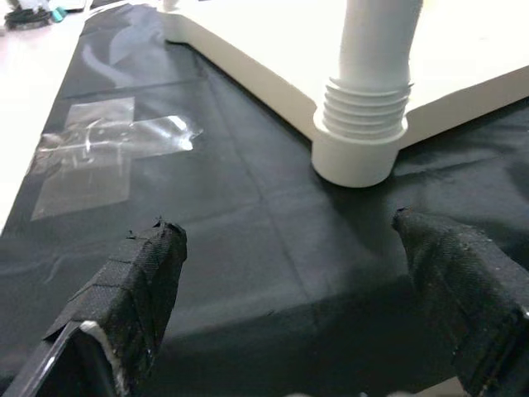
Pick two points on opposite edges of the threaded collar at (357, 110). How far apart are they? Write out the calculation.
Physical size ≈ 4.7 cm
Opposite edges: (320, 107), (403, 114)
Size in pixels = √((403 - 320)² + (114 - 107)²) = 83 px
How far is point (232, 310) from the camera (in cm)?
14.9
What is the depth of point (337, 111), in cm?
18.6
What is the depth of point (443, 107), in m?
0.236
